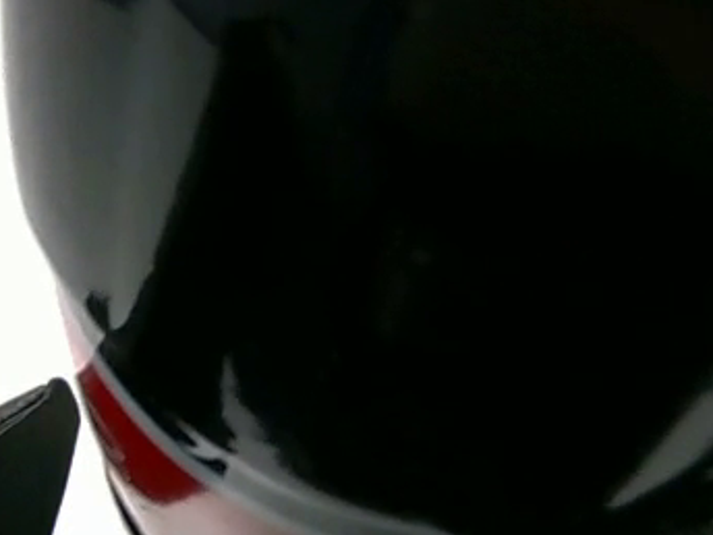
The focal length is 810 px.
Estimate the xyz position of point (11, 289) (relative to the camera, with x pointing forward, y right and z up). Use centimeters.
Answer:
(22.6, -9.8, -0.6)

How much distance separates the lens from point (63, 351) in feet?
0.724

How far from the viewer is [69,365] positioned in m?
0.219

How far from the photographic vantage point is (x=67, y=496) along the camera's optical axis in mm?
205

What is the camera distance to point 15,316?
22.3 cm

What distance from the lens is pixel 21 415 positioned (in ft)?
0.406

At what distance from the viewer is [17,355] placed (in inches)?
8.59

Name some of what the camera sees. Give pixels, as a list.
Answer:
- dark cola bottle [463, 183]

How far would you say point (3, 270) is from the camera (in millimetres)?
228

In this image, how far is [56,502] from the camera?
0.140m
